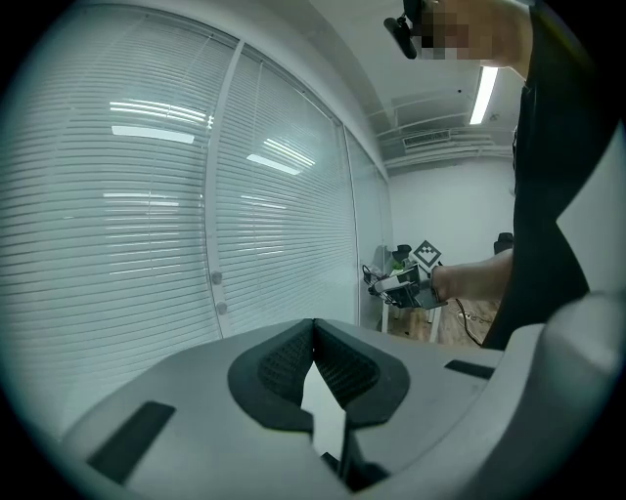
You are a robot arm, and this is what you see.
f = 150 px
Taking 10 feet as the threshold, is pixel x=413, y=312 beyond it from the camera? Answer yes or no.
no
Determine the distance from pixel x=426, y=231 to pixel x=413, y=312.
5.7 feet
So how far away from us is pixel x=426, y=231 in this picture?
8.8 feet
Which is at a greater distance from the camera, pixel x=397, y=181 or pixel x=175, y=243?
pixel x=397, y=181
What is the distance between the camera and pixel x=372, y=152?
6.4 feet
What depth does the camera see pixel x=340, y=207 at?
3.5 feet
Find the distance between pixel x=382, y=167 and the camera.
8.3 feet
